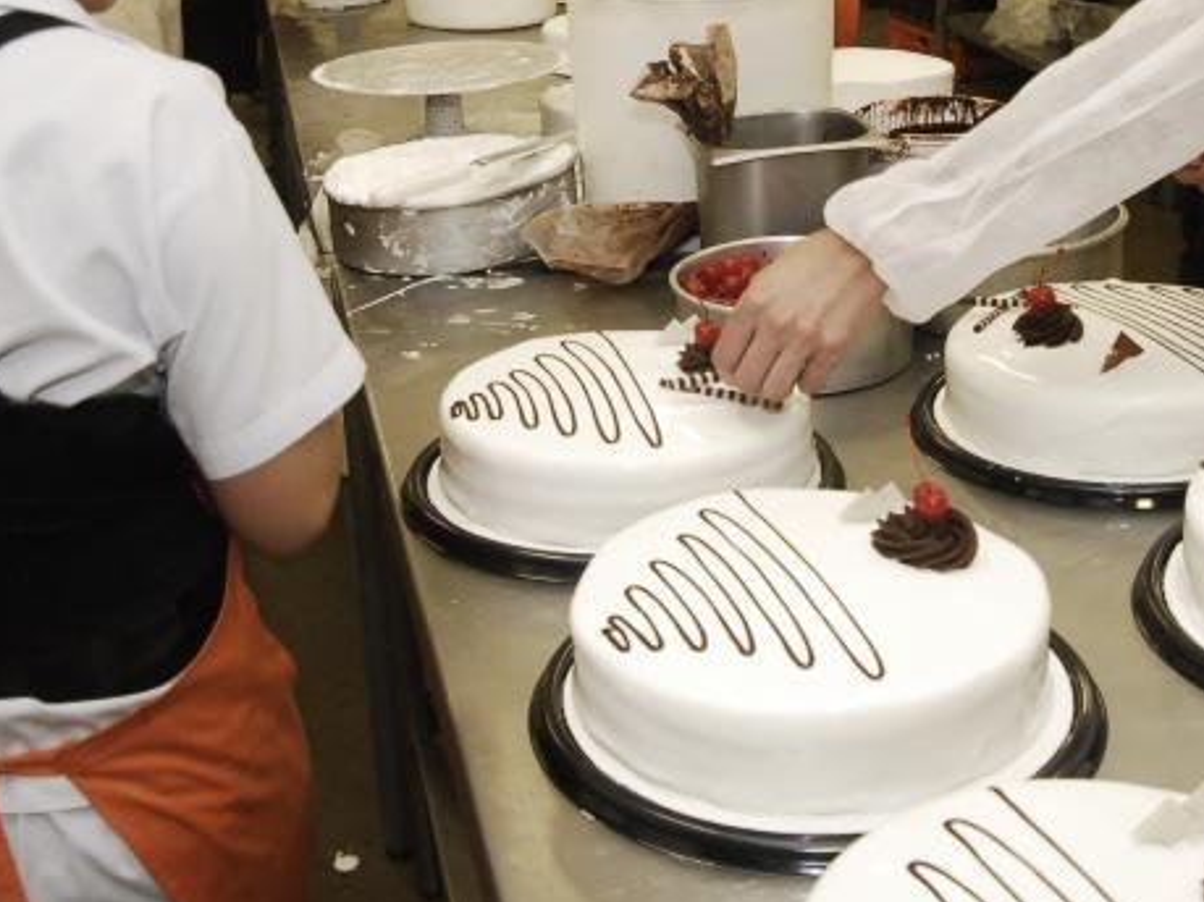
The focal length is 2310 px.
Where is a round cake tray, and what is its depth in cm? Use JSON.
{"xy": [759, 832], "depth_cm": 124.8}
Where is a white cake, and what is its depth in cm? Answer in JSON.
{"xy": [1063, 866], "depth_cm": 115.2}
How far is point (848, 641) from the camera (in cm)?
128.8
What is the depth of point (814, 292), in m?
1.582
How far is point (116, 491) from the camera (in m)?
1.457
